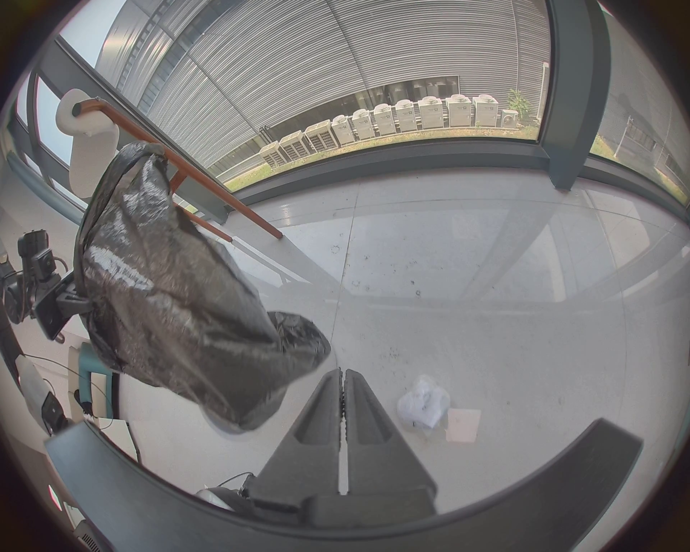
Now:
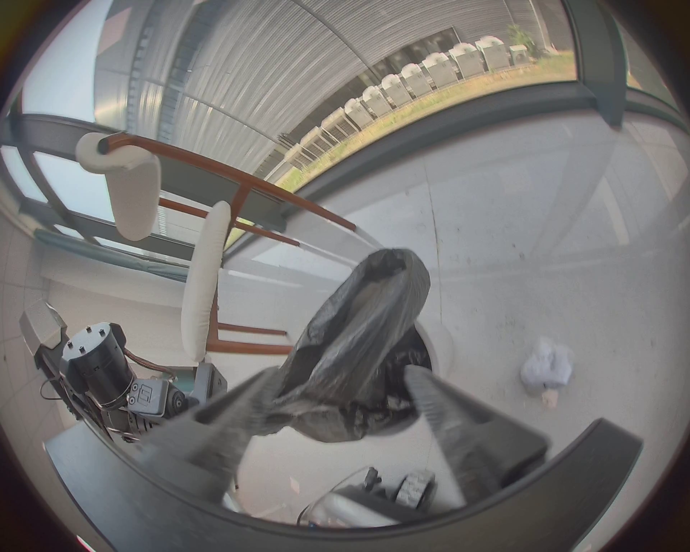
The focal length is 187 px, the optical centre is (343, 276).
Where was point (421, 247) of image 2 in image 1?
[331, 267]
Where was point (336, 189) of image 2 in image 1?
[279, 195]
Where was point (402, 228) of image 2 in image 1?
[320, 245]
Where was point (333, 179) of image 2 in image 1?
[278, 185]
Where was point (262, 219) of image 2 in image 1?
[204, 208]
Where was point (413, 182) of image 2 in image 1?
[343, 206]
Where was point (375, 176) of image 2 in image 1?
[314, 192]
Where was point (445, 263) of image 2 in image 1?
[347, 286]
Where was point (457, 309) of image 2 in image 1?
[347, 332]
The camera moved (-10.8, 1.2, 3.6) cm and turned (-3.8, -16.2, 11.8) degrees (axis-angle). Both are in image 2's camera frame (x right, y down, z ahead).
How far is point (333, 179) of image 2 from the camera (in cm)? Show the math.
In image 1: (278, 185)
Lens distortion: too large to triangulate
Estimated depth ≈ 74.3 cm
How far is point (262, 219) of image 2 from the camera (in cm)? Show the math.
In image 1: (204, 208)
Lens distortion: too large to triangulate
Estimated depth ≈ 93.3 cm
